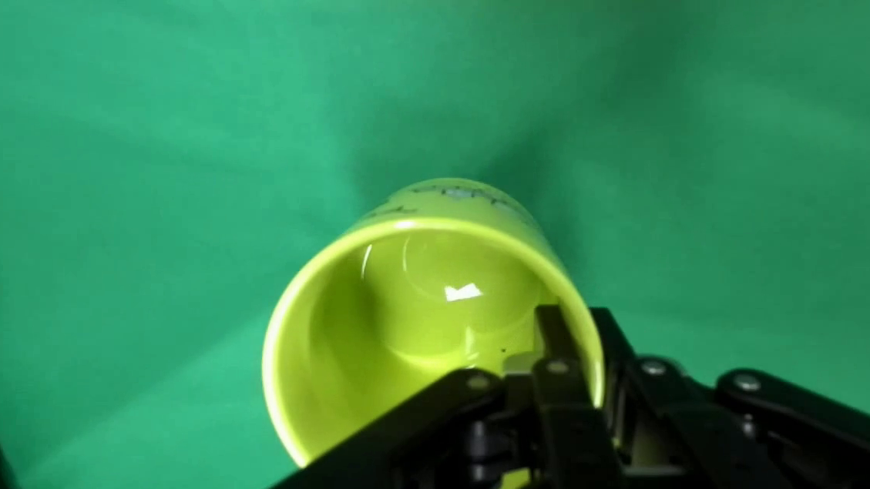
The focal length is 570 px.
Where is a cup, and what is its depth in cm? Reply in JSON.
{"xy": [408, 305], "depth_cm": 22.7}
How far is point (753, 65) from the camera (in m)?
0.240
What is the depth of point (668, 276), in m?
0.277
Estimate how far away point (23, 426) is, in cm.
31.6
